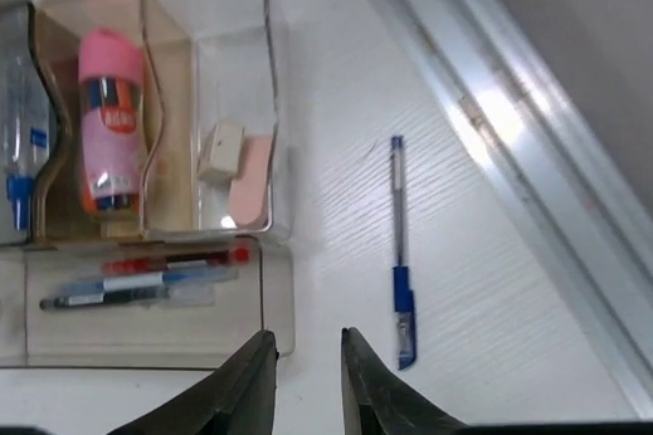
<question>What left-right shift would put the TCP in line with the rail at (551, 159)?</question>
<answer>14.7cm to the right</answer>
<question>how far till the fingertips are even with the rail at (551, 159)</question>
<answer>around 17.2cm</answer>
